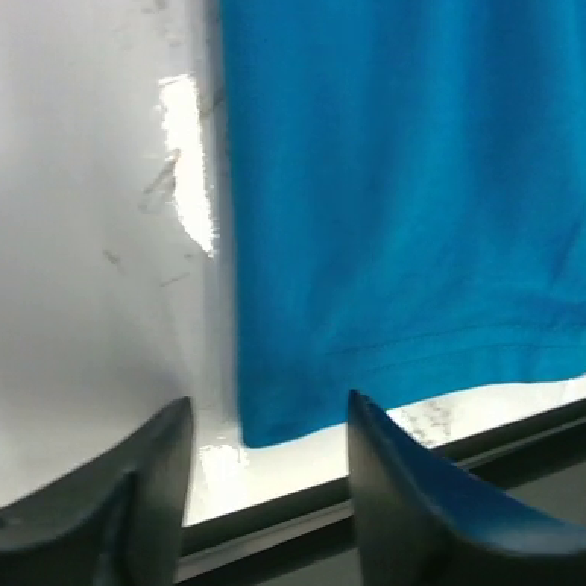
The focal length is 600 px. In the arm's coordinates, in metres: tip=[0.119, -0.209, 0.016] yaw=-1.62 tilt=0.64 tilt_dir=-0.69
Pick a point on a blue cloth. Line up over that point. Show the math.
Blue cloth: pixel (491, 164)
Where the gripper would land: (251, 398)
Error right in the image ≈ 0.069 m
Error up in the image ≈ 0.056 m
Image right, in the arm's axes = (cos(yaw), sin(yaw)) = (cos(-1.62), sin(-1.62)) = (-0.049, -0.999)
Image up, in the arm's axes = (-sin(yaw), cos(yaw)) = (0.999, -0.049)
Move = error right * image right + error up * image up = 0.069 * (-0.049, -0.999) + 0.056 * (0.999, -0.049) = (0.053, -0.072) m
Goal = tip + move = (0.119, -0.209) + (0.053, -0.072) = (0.172, -0.281) m
Distance to move = sqrt(0.053^2 + (-0.072)^2) = 0.089 m
Already lined up (within 0.02 m)? 0.089 >= 0.02, so no
